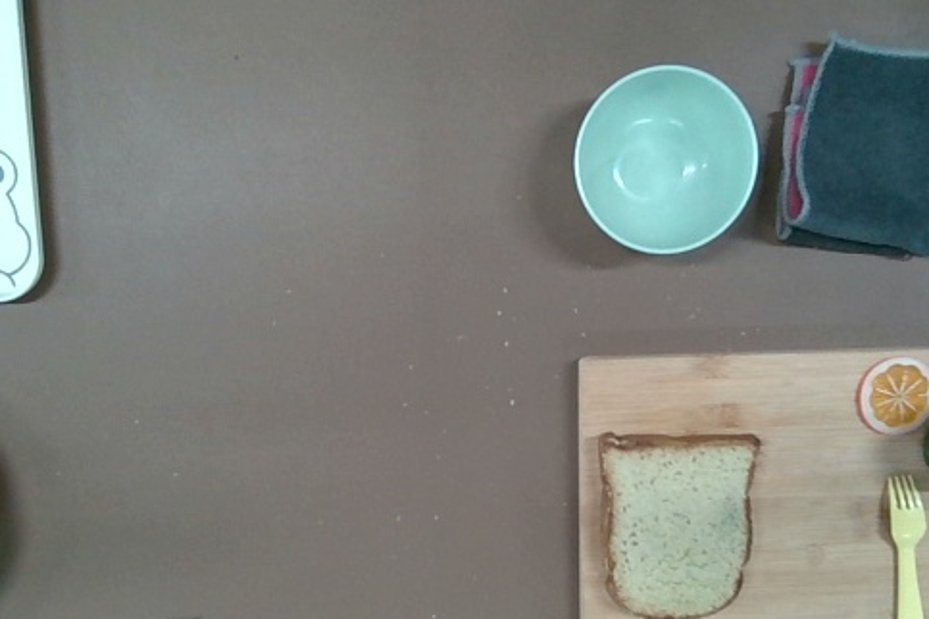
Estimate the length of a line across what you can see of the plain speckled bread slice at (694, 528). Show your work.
Physical size ≈ 11.2 cm
Endpoints: (603, 527), (751, 529)
Apparent size = √((751 − 603)² + (529 − 527)²) = 148 px
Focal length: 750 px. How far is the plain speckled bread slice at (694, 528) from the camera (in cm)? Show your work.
Depth = focal length × physical size ÷ apparent size = 750 × 11.2 ÷ 148 = 56.8 cm
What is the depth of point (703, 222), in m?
0.502
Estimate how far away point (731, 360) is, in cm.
54.4
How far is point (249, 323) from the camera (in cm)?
56.0
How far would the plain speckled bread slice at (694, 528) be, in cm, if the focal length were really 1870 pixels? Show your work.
Depth = focal length × physical size ÷ apparent size = 1870 × 11.2 ÷ 148 = 141.5 cm
